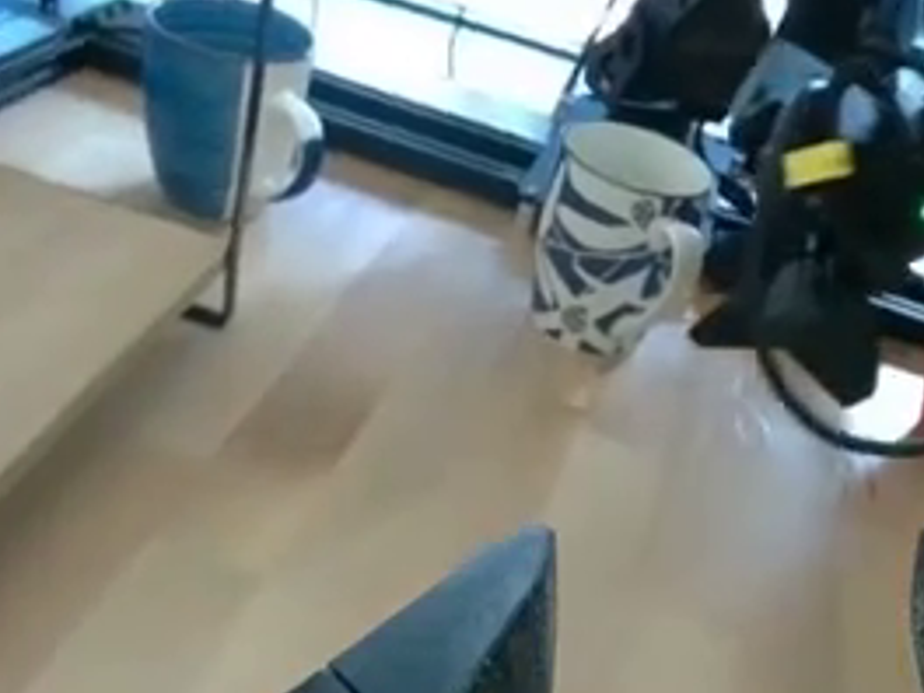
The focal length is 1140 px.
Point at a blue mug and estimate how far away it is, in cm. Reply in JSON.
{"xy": [201, 43], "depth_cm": 61.1}
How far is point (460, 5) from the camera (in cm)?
329.2
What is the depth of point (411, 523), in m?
0.48
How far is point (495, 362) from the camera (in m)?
0.60
